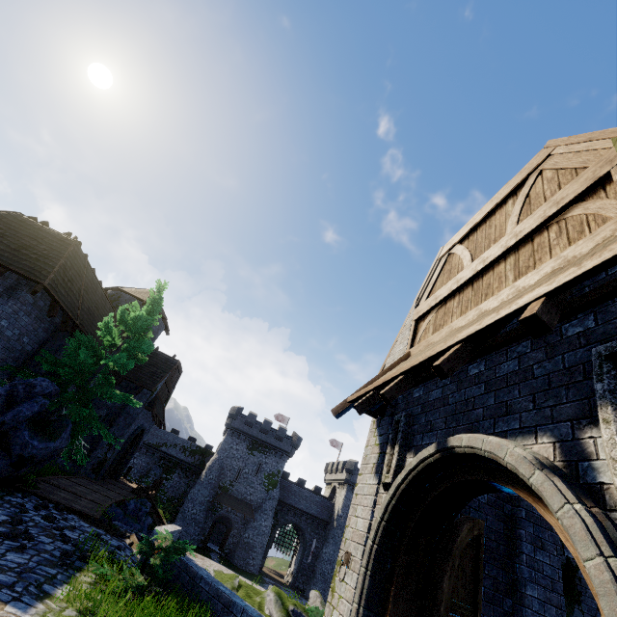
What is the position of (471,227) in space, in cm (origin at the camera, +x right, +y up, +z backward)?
(360, 179, -680)

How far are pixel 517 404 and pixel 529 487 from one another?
0.86 m

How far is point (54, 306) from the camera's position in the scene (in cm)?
1279

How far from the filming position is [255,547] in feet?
130

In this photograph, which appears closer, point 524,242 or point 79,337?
point 524,242

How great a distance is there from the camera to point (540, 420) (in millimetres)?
3180

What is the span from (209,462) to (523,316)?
48.3 m

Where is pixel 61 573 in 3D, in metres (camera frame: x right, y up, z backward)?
(-4.95, -5.30, -6.18)

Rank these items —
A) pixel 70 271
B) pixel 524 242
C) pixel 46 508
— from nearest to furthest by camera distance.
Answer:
pixel 524 242
pixel 46 508
pixel 70 271

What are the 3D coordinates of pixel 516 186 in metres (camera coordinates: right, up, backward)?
(3.93, 2.31, -5.84)

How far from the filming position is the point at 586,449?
2652mm

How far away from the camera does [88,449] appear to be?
771 inches

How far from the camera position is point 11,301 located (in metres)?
11.4

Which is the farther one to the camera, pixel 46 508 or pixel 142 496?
pixel 142 496

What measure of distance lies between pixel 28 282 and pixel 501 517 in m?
16.5

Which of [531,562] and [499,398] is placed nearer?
[499,398]

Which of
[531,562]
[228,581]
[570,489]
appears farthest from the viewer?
[228,581]

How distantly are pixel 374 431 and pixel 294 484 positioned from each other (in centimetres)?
5127

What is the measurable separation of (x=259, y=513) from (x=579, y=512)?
158ft

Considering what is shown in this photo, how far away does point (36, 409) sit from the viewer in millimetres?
9914

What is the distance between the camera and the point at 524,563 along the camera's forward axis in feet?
18.2

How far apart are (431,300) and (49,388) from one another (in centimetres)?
1300

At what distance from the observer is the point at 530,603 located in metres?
5.25
